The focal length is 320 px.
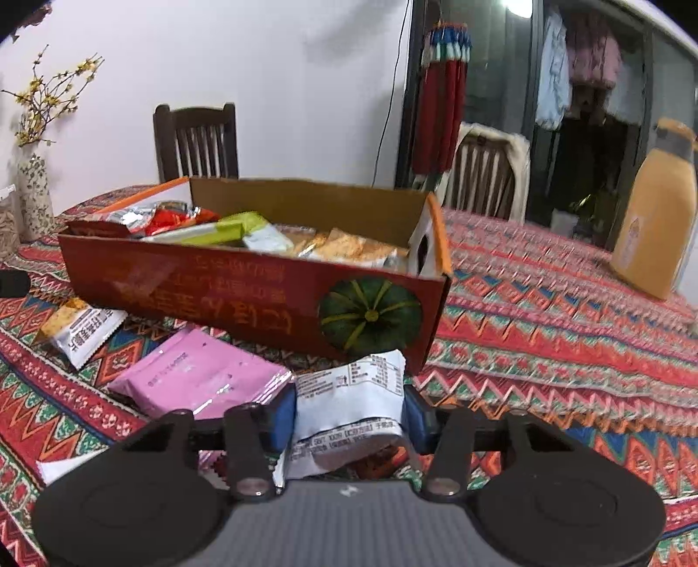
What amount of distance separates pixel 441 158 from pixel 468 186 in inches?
8.04

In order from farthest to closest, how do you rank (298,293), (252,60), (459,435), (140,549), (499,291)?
(252,60)
(499,291)
(298,293)
(459,435)
(140,549)

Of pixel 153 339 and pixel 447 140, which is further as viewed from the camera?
pixel 447 140

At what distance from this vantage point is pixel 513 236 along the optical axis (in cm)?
49.2

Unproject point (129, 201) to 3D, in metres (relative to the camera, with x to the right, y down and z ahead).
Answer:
(-0.243, -0.125, 0.281)

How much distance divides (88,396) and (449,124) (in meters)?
1.476

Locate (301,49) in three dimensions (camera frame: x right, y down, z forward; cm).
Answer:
(-27.3, -148.7, 135.4)

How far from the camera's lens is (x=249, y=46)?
955mm

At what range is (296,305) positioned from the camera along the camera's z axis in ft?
0.604

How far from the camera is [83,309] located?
186 millimetres

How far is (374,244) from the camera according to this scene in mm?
223

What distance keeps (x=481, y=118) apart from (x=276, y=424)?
202.8 cm

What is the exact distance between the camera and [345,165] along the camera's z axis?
1.754 m

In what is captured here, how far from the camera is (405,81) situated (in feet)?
4.762

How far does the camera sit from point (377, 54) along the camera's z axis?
137.6 cm

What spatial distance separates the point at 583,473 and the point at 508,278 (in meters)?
0.325

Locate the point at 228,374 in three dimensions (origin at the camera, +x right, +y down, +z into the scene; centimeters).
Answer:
(-6.3, 3.1, 16.0)

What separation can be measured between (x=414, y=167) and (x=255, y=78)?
845mm

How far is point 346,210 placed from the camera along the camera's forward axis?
37.1 centimetres

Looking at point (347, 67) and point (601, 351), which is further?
point (347, 67)

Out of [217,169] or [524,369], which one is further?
[217,169]

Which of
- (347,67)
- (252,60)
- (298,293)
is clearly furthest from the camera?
(347,67)

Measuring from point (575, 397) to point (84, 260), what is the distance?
1.293 feet
